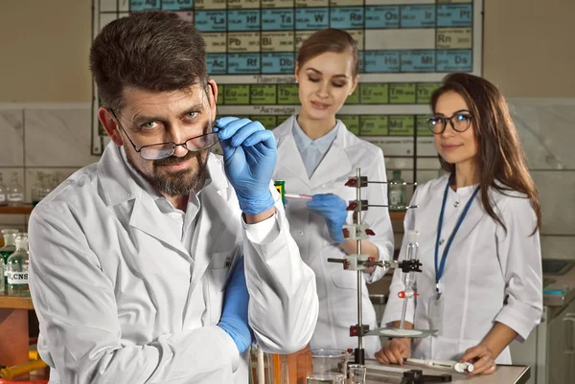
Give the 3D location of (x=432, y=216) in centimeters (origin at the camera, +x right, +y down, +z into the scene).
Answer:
(48, 8, 259)

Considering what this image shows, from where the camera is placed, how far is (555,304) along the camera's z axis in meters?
3.15

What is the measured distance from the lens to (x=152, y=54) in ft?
4.63

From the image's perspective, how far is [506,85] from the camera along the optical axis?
4.36 m

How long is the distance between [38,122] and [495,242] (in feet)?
10.8

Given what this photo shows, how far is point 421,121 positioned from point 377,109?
26cm

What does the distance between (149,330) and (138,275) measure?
0.35ft

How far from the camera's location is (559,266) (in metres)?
4.09

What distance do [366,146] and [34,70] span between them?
277 cm

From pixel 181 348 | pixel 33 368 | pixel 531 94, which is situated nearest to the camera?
pixel 181 348

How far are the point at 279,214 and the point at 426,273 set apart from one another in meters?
1.10

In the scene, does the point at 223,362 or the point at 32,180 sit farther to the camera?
the point at 32,180

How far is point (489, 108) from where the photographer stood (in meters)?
2.52

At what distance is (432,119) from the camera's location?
8.44 feet

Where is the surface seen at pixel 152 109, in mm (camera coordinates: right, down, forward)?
(-246, -150, 1440)

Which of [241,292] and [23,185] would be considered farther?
[23,185]

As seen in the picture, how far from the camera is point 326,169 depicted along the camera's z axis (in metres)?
2.83

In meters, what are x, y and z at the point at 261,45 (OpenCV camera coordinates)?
(-0.15, -0.86, 4.63)

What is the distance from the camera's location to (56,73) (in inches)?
191

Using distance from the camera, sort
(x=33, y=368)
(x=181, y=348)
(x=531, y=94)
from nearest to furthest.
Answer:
(x=181, y=348)
(x=33, y=368)
(x=531, y=94)

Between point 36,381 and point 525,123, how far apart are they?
288 centimetres

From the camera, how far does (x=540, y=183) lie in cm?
407

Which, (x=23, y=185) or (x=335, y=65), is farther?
(x=23, y=185)
